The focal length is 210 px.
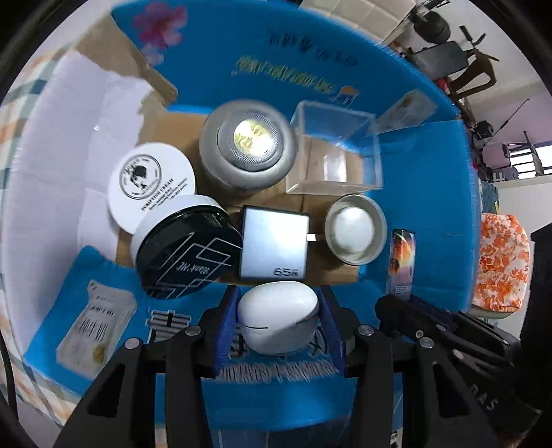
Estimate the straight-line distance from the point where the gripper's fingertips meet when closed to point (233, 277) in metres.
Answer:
0.053

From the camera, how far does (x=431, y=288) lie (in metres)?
0.159

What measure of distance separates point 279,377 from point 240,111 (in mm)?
170

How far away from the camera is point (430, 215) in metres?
0.167

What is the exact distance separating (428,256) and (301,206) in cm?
13.6

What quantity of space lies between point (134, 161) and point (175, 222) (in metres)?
0.061

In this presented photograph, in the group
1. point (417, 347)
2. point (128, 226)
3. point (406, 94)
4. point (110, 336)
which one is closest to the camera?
point (417, 347)

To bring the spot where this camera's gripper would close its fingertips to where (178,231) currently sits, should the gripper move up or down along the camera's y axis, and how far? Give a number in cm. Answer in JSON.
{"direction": "up", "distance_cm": 3.6}

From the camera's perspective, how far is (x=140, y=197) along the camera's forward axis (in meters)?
0.115

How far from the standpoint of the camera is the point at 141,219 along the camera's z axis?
11.6 centimetres

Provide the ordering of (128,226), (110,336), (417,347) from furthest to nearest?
(128,226) > (110,336) > (417,347)

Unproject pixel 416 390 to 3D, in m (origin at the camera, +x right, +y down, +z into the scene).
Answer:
(0.043, 0.049, 0.041)

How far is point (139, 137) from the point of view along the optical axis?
0.457 ft

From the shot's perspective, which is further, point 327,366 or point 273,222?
point 273,222

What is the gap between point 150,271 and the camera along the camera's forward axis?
10.0cm

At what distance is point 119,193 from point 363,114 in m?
0.205

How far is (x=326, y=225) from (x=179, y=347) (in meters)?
0.145

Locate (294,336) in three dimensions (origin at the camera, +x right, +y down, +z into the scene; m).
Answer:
(0.008, 0.049, 0.093)

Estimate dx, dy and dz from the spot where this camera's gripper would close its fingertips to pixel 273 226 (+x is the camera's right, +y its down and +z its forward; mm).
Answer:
(-3, -40, 27)

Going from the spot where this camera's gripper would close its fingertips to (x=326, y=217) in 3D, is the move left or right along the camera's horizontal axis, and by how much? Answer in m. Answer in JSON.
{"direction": "right", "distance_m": 0.040}

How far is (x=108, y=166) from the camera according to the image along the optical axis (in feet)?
0.428

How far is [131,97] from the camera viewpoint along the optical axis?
121 millimetres

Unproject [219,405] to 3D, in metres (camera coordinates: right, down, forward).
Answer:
(-0.030, 0.088, 0.079)

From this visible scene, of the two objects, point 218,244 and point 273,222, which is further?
point 273,222

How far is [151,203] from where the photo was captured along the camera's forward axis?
0.119 meters

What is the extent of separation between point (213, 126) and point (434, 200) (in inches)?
7.94

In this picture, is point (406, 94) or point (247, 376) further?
point (406, 94)
